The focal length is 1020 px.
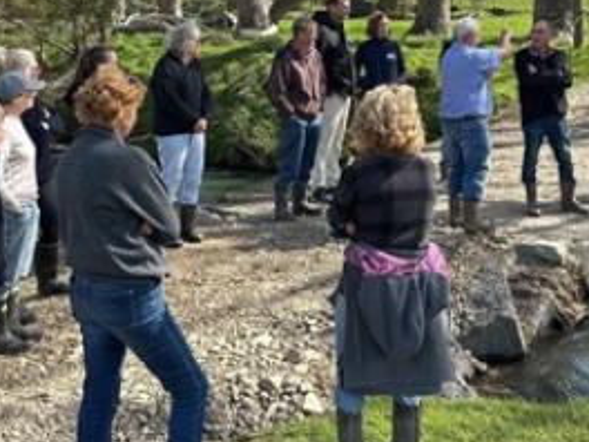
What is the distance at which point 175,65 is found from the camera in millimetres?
8966

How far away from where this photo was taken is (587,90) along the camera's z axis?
59.6 feet

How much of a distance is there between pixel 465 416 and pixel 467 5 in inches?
1611

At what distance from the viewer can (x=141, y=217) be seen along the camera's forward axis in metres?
4.54

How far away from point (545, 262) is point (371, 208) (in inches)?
184

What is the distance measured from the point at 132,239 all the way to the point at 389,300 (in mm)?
1224

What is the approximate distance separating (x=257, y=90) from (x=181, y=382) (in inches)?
522

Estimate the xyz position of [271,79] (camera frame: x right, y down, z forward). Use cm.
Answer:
(-23, -139, 996)

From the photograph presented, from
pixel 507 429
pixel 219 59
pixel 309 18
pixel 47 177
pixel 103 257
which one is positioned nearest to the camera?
pixel 103 257

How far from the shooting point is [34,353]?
7398 millimetres

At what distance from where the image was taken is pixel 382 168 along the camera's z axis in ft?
15.9

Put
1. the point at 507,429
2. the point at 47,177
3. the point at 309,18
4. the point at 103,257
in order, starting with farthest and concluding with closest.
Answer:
the point at 309,18
the point at 47,177
the point at 507,429
the point at 103,257

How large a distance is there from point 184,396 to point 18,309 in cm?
334

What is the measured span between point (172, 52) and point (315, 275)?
2.31 meters

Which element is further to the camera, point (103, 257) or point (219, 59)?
point (219, 59)

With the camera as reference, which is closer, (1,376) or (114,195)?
(114,195)

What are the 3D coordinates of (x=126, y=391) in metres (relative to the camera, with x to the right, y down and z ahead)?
(-1.06, 1.07, 6.62)

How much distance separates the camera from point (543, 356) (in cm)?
829

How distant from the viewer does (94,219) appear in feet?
14.8

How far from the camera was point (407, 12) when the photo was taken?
3393 centimetres

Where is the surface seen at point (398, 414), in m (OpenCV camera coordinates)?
(0.52, 0.96, 5.26)

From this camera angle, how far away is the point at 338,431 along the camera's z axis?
553cm
